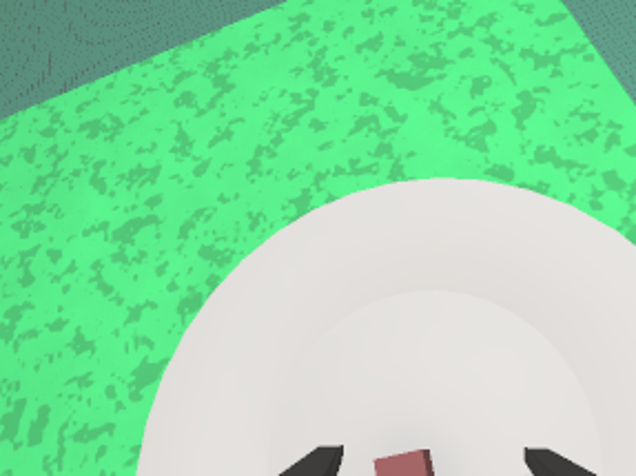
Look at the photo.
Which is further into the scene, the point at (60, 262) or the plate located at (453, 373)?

the point at (60, 262)

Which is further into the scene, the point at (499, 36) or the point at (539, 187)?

the point at (499, 36)

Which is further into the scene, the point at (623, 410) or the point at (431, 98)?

the point at (431, 98)

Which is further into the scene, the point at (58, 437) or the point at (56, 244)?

the point at (56, 244)

